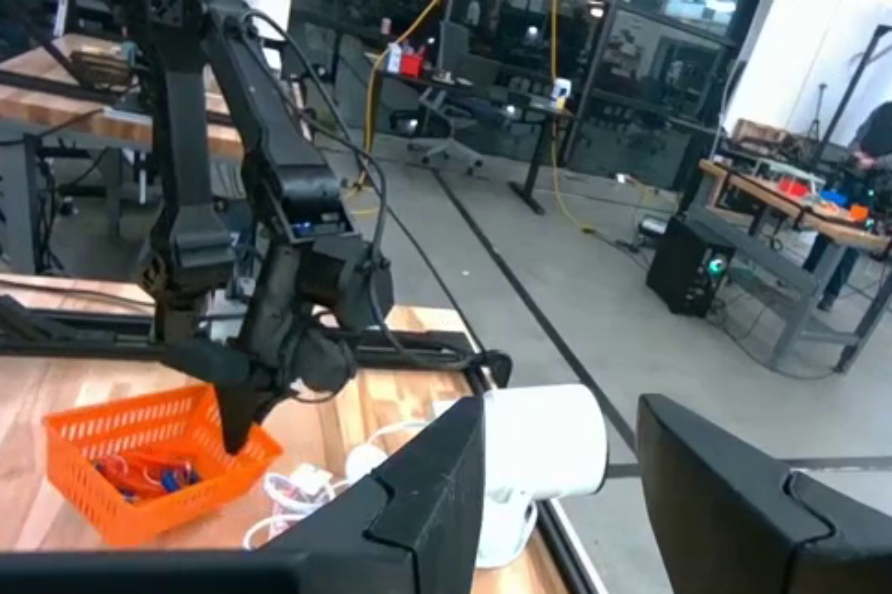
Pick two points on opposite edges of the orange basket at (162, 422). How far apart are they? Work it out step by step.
Real size ≈ 11.8 cm
Edge pixels: (151, 395), (177, 525)
Size in the image = sqrt((177 - 151)^2 + (525 - 395)^2) = 133 px
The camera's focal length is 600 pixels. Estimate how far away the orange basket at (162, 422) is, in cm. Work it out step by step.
Distance from the camera = focal length * real size / size in the image = 600 * 11.8 / 133 = 53.2 cm
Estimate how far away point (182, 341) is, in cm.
48.1
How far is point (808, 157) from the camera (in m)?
3.50
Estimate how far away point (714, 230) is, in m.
3.38
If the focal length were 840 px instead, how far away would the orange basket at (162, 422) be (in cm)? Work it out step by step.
Distance from the camera = focal length * real size / size in the image = 840 * 11.8 / 133 = 74.5 cm
